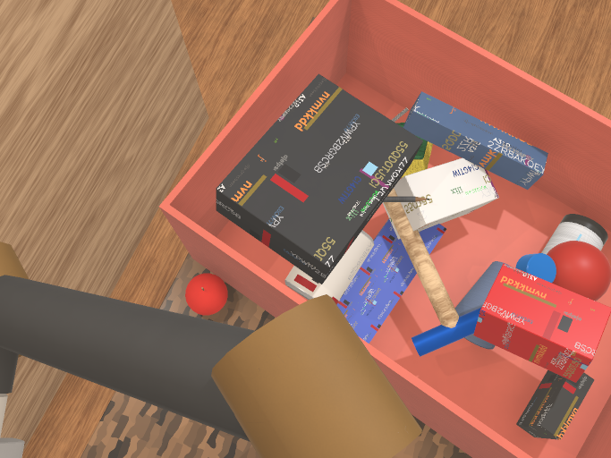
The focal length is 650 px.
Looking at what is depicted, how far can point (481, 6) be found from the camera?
1813 millimetres

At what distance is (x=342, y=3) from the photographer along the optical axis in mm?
860

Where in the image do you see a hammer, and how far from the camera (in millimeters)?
(433, 287), 836 millimeters

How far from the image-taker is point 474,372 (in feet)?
2.95

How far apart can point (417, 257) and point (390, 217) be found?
0.07 meters

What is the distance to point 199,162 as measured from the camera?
771mm

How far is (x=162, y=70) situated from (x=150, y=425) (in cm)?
76.4

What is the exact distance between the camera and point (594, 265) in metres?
0.79

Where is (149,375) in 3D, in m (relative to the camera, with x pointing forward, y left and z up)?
(0.366, 0.088, -0.083)

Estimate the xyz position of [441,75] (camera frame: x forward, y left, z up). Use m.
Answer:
(0.901, -0.189, 0.213)

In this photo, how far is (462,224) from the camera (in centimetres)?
97.0

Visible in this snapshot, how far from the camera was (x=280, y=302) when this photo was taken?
2.581 feet

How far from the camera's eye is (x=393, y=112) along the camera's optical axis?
1.03 m

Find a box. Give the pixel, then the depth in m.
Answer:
(317, 177), 0.763 m
